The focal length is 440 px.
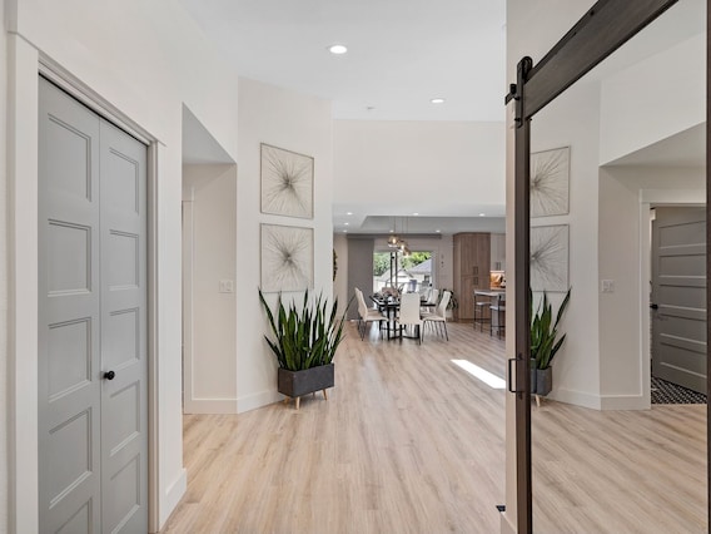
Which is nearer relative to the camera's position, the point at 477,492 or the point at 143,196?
the point at 143,196

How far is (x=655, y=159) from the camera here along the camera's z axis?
3.40ft

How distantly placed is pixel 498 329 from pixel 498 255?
3.44 metres

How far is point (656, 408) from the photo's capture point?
108 centimetres

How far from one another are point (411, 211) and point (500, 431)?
4677 millimetres

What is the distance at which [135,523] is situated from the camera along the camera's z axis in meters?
2.04

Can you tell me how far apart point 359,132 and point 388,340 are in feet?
13.9

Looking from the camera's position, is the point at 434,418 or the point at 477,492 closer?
the point at 477,492

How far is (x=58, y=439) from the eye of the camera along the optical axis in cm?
144

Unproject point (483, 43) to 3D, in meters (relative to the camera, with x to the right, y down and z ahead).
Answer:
(0.98, -1.72, 3.46)

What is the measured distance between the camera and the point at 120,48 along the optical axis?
1.79 m

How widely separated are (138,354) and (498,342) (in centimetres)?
741

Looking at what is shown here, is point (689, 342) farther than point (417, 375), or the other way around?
point (417, 375)

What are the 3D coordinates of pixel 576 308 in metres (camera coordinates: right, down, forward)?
(0.70, 0.13, 1.45)

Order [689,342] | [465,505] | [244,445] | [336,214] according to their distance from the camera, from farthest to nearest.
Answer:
[336,214] → [244,445] → [465,505] → [689,342]

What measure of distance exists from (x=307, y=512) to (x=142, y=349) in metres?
1.24

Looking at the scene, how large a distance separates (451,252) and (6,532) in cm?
1245

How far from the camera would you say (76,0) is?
4.78 ft

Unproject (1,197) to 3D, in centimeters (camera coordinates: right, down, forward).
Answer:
(-91, -18, 111)

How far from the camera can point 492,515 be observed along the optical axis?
237 centimetres

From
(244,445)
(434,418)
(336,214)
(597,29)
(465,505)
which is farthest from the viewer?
(336,214)

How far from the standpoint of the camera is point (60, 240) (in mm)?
1453

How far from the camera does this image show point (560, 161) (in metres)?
1.54
